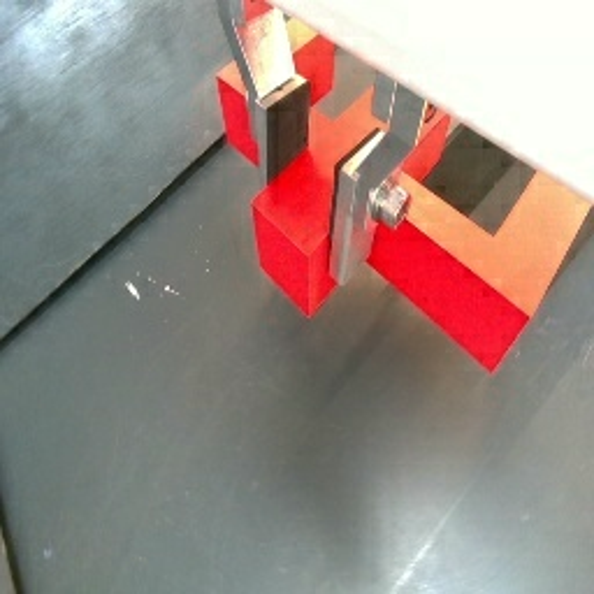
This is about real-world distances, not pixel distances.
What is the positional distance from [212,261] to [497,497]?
0.208m

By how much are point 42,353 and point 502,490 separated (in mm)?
303

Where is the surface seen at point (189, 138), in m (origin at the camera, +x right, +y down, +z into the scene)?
(-0.082, -0.098, 0.293)

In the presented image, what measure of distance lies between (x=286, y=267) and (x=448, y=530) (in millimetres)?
131

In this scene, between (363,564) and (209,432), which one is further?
(209,432)

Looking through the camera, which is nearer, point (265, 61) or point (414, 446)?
point (265, 61)

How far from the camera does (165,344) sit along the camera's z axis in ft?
0.815

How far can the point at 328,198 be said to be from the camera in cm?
15.2

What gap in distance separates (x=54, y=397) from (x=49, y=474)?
0.128ft

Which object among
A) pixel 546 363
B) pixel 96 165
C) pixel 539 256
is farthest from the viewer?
pixel 96 165

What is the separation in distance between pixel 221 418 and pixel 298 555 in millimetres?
73

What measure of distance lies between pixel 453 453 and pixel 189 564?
0.151 m

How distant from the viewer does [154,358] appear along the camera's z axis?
24.6 centimetres

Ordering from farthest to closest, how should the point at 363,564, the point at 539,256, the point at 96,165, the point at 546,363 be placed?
the point at 96,165 > the point at 546,363 > the point at 363,564 > the point at 539,256

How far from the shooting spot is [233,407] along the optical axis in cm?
22.5

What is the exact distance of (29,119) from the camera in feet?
0.836

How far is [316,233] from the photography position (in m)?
0.144

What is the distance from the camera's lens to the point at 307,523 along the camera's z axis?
0.641 ft

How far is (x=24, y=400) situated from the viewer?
0.821 ft

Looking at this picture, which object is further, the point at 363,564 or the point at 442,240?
the point at 363,564

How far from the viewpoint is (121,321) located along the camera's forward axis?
0.857 feet

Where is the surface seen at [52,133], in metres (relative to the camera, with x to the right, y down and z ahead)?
(-0.172, -0.090, 0.261)

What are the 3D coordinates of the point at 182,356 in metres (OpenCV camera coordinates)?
(-0.072, 0.029, 0.244)
